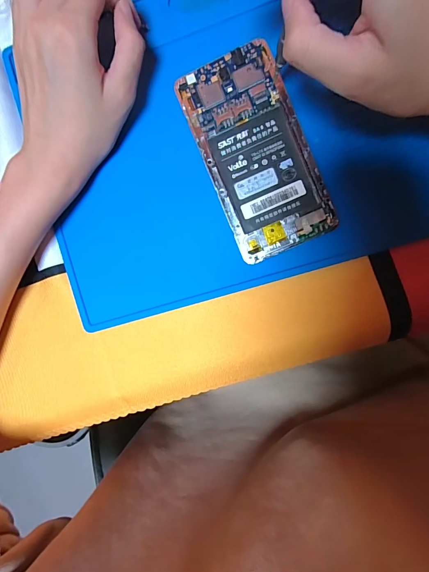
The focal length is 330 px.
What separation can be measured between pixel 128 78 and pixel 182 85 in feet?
0.135

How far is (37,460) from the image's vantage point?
1044 millimetres

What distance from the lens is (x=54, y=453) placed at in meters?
1.073

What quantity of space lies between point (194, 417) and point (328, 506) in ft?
0.562

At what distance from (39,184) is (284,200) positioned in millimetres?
168

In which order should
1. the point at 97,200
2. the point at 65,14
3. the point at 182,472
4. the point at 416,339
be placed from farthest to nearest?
the point at 416,339 > the point at 182,472 > the point at 97,200 > the point at 65,14

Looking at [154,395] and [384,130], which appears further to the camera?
[154,395]

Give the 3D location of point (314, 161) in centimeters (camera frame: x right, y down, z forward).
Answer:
(6.9, -8.6, 22.5)

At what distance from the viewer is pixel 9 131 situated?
25.0 cm

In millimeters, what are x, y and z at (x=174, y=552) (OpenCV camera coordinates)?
(-29, 194, 237)

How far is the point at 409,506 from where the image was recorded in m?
0.200

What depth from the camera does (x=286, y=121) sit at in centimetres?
22.5

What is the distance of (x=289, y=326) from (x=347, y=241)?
73 mm

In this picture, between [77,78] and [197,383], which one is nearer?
[77,78]

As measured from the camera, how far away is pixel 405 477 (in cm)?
21.8

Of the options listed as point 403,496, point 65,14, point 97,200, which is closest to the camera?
point 65,14

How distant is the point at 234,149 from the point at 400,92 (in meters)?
0.107

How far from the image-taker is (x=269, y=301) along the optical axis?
240 mm

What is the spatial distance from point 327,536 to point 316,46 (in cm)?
27.9

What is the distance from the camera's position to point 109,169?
24.8 centimetres

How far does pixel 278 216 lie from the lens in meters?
0.230

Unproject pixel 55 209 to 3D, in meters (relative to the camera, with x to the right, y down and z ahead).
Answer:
(-0.113, -0.054, 0.230)

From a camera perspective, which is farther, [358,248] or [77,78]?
[358,248]
